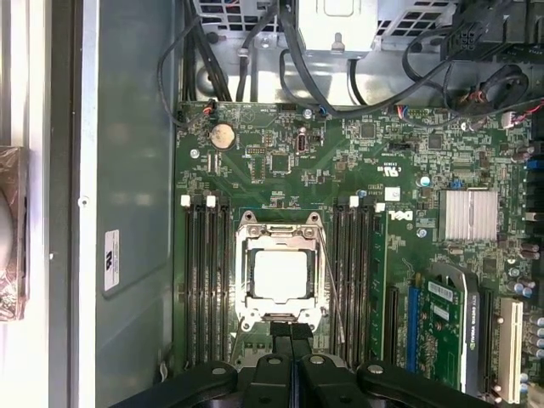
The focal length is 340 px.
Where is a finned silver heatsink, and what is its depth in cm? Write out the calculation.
Pixel: (467, 213)
Opposite edges: (440, 214), (497, 215)
Apparent size = √((497 − 440)² + (215 − 214)²) = 57 px
Real size ≈ 4.7 cm
Depth = focal length × real size / apparent size = 340 × 4.7 / 57 = 28.0 cm
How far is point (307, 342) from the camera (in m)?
0.134
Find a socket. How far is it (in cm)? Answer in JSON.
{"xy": [244, 256], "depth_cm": 28.8}
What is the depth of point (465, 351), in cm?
22.2
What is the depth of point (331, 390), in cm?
9.4
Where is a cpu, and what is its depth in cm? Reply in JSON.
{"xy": [280, 275], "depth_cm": 28.3}
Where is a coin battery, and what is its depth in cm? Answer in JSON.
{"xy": [222, 135], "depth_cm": 28.1}
